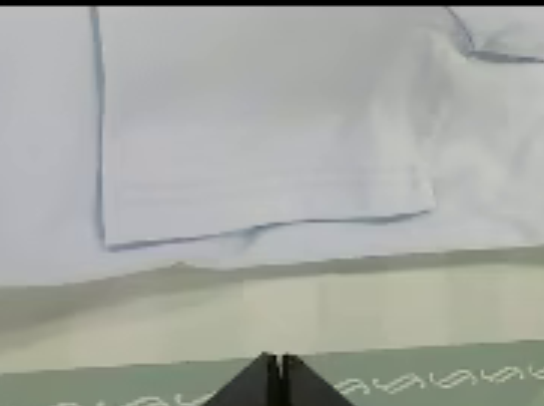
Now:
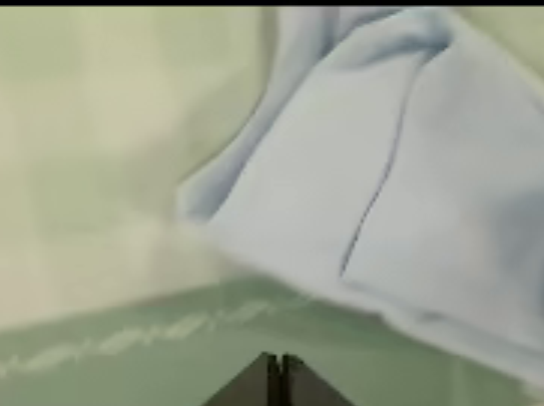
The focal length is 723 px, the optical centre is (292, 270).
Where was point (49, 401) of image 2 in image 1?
out of view
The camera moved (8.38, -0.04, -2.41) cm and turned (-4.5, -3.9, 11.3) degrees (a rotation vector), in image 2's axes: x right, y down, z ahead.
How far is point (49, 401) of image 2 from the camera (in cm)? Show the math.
Same point in image 1: out of view, so can't triangulate
Depth ≈ 34.8 cm
